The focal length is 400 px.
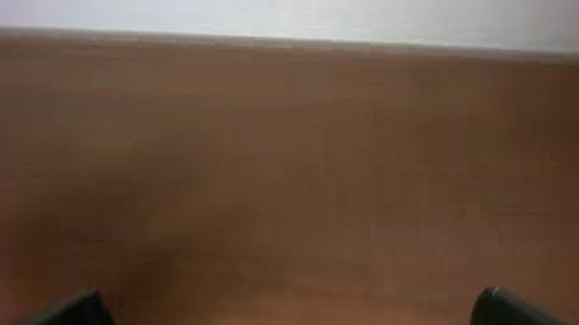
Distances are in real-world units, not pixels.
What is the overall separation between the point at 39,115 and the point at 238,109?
0.827ft

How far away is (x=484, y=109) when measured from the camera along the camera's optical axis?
50.5 cm

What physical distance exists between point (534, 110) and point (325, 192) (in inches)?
12.16

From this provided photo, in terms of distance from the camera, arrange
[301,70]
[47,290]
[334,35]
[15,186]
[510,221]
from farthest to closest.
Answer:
[334,35], [301,70], [15,186], [510,221], [47,290]

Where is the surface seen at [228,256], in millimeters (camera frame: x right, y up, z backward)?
(-55, -86, -358)

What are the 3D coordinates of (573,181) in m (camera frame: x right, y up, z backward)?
(0.308, -0.020, -0.423)

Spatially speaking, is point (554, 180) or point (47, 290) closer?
point (47, 290)

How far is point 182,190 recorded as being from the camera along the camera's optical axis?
412mm

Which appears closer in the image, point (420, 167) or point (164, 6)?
point (420, 167)

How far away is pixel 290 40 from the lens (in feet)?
2.029

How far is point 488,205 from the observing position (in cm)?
39.9

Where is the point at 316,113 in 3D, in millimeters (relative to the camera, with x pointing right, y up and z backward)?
(34, 62, -498)

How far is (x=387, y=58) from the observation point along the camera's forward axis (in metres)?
0.584

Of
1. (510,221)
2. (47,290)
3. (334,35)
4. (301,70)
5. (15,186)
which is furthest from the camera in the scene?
(334,35)

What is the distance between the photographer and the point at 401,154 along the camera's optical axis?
0.449m

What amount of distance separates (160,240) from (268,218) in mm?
104

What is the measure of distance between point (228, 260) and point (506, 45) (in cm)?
52.3

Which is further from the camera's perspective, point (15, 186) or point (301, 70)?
point (301, 70)

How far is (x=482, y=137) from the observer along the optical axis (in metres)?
0.469

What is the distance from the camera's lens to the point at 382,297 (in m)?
0.332

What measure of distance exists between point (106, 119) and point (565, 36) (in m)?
0.653

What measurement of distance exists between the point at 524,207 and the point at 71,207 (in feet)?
1.511

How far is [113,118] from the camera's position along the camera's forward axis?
0.492 metres
